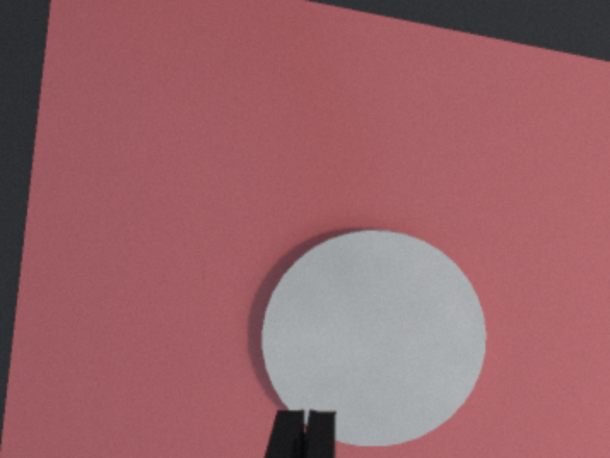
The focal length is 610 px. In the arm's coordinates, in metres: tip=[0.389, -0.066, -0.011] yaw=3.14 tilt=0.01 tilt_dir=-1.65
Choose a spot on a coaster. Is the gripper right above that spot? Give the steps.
Coaster: pixel (375, 335)
Where the gripper would land: (323, 332)
Gap right in the image ≈ 0.020 m
Gap up in the image ≈ -0.001 m
Image right, in the arm's axes = (cos(yaw), sin(yaw)) = (cos(3.14), sin(3.14)) = (-1.000, 0.002)
Image up, in the arm's axes = (-sin(yaw), cos(yaw)) = (-0.002, -1.000)
Move = gap right * image right + gap up * image up = 0.020 * (-1.000, 0.002) + (-0.001) * (-0.002, -1.000) = (-0.020, 0.001) m
New position = tip + move = (0.389, -0.066) + (-0.020, 0.001) = (0.369, -0.065) m
Length of the move = sqrt((-0.020)^2 + 0.001^2) = 0.02002 m
Lined up (within 0.02 m)? 0.02002 >= 0.02, so no
